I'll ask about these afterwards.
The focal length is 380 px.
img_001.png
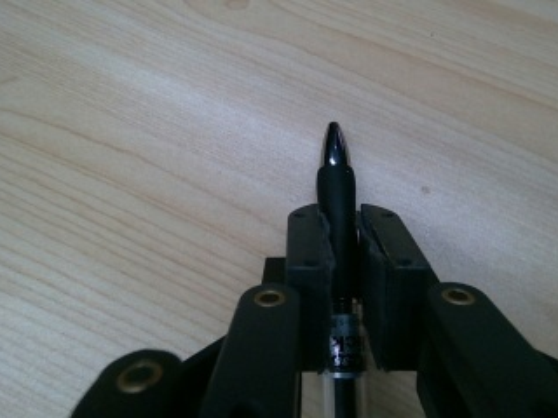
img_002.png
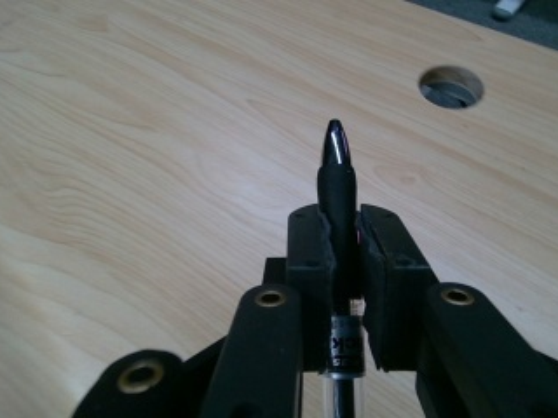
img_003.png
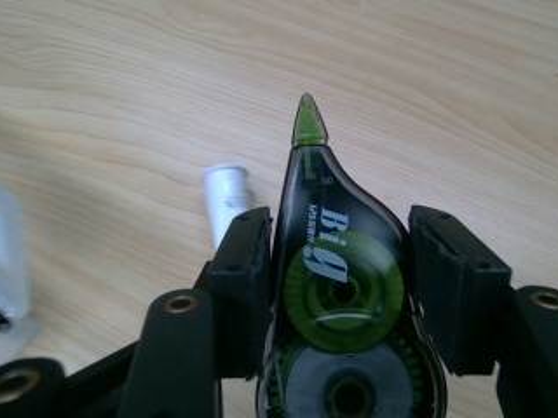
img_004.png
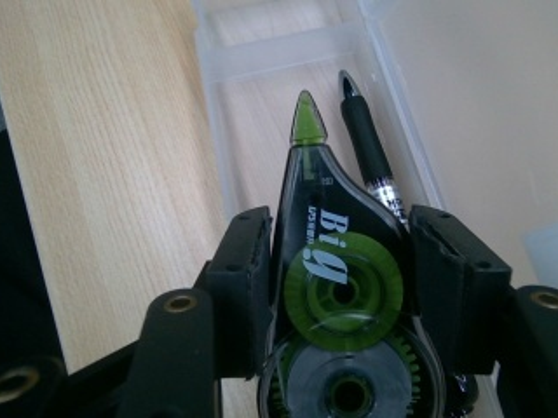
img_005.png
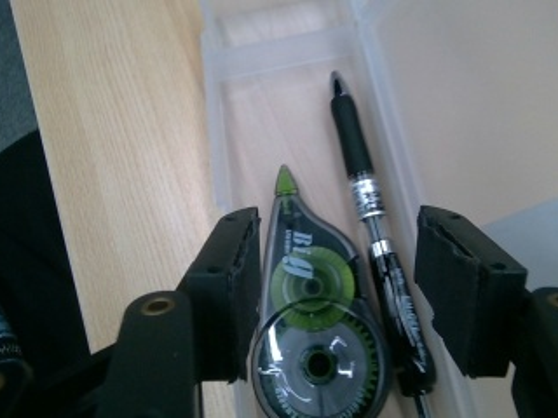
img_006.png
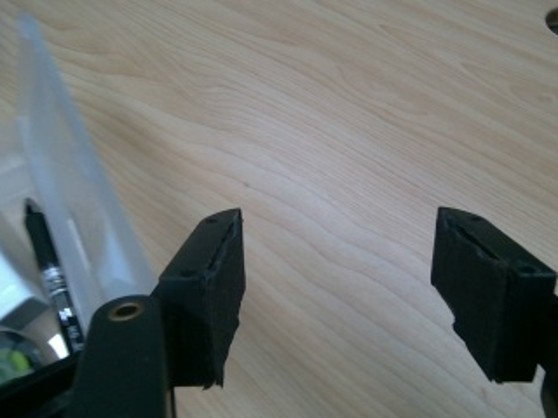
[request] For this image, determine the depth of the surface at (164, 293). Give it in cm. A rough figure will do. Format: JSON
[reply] {"value_cm": 7}
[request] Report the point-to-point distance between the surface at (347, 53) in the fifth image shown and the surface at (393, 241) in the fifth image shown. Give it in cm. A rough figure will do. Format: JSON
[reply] {"value_cm": 10}
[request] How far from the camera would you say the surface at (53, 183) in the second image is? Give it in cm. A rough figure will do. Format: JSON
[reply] {"value_cm": 28}
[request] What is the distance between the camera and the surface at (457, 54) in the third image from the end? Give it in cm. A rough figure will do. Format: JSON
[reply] {"value_cm": 17}
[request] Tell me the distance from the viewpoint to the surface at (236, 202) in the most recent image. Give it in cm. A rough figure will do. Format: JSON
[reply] {"value_cm": 23}
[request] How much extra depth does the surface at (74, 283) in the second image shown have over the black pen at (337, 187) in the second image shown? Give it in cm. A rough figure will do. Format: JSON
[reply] {"value_cm": 14}
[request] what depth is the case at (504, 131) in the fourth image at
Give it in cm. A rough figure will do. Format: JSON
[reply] {"value_cm": 16}
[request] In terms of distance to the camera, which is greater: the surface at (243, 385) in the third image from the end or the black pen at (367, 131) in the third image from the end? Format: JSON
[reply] {"value": "black pen at (367, 131) in the third image from the end"}
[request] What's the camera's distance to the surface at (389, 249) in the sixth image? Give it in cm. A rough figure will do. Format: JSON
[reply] {"value_cm": 20}
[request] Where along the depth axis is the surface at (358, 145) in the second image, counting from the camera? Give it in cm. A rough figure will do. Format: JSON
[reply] {"value_cm": 26}
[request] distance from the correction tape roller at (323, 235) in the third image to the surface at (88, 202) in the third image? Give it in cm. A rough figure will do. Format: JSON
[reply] {"value_cm": 19}
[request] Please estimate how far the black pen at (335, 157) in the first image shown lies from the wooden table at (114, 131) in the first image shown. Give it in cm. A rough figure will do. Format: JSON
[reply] {"value_cm": 8}
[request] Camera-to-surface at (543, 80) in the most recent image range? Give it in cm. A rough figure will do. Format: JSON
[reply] {"value_cm": 26}
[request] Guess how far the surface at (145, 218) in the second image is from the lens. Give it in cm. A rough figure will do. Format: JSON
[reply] {"value_cm": 25}
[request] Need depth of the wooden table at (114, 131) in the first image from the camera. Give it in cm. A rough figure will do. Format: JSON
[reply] {"value_cm": 13}
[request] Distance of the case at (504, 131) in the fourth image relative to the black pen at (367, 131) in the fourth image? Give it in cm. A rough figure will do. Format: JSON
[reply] {"value_cm": 6}
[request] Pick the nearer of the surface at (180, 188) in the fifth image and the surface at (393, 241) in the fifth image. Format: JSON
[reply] {"value": "surface at (393, 241) in the fifth image"}
